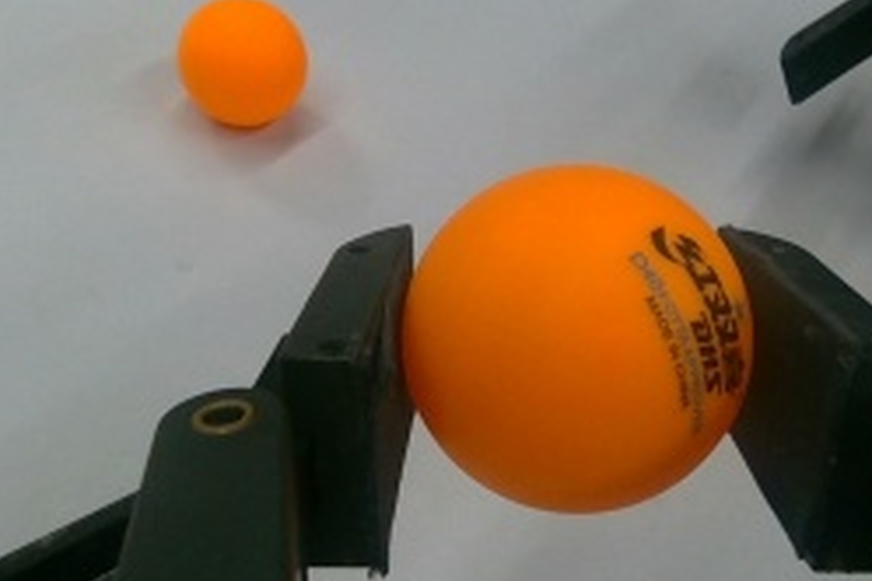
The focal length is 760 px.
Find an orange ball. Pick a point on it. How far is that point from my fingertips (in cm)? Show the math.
Where the fingertips would meet: at (554, 293), depth ≈ 11.2 cm
Orange ball: at (243, 47), depth ≈ 22.9 cm
Forward = object depth - fingertip depth = 22.9 - 11.2 = 11.7 cm
Right of the fingertips ≈ -8.4 cm
Down from the fingertips ≈ -7.3 cm
Total distance = √(forward² + right² + down²) = √(11.7² + (-8.4)² + (-7.3)²) = 16.1 cm
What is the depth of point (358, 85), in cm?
27.8
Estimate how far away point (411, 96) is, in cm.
28.1
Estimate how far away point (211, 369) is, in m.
0.201
